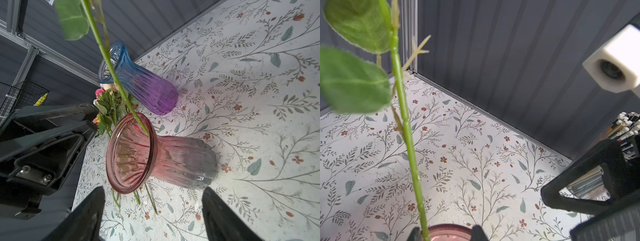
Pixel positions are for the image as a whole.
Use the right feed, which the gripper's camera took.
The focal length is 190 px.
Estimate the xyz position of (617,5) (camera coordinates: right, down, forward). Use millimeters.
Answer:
(248, -198, 410)

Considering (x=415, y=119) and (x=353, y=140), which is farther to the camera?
(x=415, y=119)

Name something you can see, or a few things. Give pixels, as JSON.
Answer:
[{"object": "coral rose", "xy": [410, 142]}]

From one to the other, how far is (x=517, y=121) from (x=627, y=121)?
0.938ft

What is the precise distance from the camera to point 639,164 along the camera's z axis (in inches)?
7.12

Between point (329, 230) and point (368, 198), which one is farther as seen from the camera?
point (368, 198)

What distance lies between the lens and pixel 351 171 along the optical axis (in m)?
0.352

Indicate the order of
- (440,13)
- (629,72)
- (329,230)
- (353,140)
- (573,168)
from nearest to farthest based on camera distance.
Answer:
(629,72) → (573,168) → (329,230) → (353,140) → (440,13)

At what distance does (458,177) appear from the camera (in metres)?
0.420

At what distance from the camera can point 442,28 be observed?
58.3 cm

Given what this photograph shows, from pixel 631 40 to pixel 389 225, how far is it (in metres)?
0.385

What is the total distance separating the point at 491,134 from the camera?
54.3cm

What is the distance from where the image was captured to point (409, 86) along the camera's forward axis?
594 millimetres

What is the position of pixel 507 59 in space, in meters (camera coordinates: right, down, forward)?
(0.070, -0.155, 0.545)

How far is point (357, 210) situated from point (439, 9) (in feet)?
1.772

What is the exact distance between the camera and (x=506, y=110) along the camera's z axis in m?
0.632

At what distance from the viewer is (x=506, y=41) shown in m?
0.522

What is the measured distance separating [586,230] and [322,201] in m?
0.412
